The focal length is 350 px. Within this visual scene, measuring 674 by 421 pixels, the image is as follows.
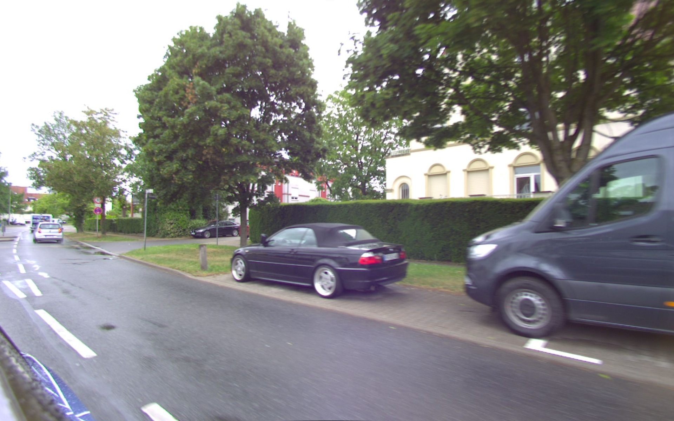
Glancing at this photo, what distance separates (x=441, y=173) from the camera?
70.6ft

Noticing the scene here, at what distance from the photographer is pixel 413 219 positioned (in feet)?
45.2

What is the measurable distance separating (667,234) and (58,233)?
30.5 metres

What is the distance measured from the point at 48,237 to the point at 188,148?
1877cm

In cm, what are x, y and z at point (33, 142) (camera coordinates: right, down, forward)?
(-2785, -608, 3267)

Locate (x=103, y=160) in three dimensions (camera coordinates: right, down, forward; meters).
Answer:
(-18.92, -3.90, 28.95)

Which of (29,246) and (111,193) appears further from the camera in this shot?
(111,193)

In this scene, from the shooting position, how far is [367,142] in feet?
102

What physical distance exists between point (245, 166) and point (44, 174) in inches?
1157

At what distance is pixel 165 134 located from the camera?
12.9m

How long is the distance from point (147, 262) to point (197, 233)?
17.5 m

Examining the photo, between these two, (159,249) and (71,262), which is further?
(159,249)

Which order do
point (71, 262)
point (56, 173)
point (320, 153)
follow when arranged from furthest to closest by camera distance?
point (56, 173)
point (320, 153)
point (71, 262)

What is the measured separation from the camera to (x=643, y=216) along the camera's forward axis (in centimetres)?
361

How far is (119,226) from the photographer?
37.5 meters

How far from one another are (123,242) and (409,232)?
20.1 meters

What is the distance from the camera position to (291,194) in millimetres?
47512

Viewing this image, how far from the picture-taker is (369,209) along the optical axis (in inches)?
599

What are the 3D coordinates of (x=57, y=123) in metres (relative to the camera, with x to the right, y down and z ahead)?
(-28.80, -8.80, 36.79)

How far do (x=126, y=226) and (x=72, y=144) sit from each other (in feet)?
31.4

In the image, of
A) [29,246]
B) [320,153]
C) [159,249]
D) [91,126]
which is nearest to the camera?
[320,153]

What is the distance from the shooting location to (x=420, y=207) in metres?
13.7

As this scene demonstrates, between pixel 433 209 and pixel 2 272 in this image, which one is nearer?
pixel 2 272
